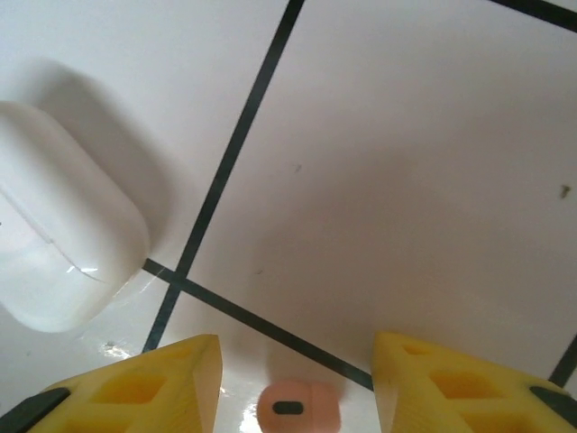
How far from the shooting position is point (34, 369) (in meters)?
0.12

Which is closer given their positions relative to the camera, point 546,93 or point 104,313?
point 546,93

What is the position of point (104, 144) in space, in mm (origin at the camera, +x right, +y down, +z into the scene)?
(-54, -22, 104)

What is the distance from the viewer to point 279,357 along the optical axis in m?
0.10

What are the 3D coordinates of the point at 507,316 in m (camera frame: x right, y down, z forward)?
(0.055, 0.024, 0.088)

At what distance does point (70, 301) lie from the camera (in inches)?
3.52

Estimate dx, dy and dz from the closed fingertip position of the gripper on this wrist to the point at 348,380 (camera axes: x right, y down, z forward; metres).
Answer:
(0.014, 0.009, 0.004)

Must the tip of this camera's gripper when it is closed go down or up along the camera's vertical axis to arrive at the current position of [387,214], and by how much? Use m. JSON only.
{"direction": "up", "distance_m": 0.036}

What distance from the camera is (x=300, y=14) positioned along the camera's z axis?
9.1 cm

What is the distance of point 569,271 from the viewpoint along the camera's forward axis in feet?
0.28

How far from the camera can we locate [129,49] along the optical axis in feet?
0.33

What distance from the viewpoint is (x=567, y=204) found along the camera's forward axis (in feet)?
0.28

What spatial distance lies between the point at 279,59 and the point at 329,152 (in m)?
0.03

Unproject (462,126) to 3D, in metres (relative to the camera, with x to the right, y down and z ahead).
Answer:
(0.043, -0.023, 0.086)

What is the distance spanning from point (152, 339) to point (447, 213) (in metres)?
0.09

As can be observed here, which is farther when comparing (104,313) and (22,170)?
(104,313)

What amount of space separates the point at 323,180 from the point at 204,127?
0.118 feet

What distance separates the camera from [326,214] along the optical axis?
0.309 ft

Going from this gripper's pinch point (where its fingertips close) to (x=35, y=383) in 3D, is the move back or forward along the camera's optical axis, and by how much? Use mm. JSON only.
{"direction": "forward", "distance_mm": 22}

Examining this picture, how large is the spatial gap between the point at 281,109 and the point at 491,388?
7.7 centimetres

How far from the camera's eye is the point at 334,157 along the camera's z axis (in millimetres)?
92

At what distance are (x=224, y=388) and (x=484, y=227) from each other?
0.08 m

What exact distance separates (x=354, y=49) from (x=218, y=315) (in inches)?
3.16

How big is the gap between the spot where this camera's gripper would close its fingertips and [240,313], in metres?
0.02
